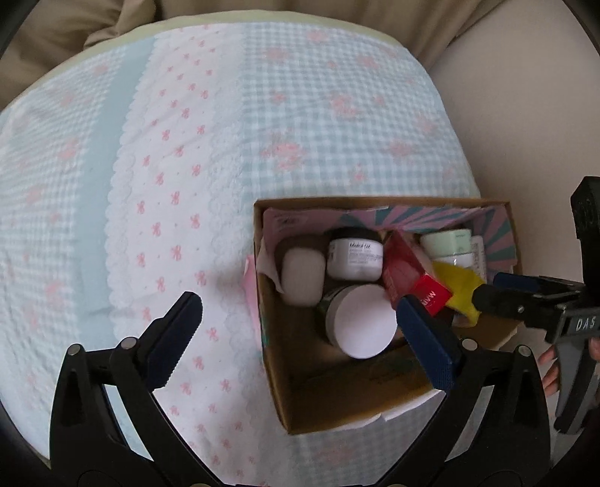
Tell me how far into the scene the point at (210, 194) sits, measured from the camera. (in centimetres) 24.0
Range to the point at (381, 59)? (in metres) 0.352
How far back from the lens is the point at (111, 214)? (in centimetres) 21.2
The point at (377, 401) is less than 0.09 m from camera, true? No
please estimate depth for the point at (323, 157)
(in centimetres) 27.4
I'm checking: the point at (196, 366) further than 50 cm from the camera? No
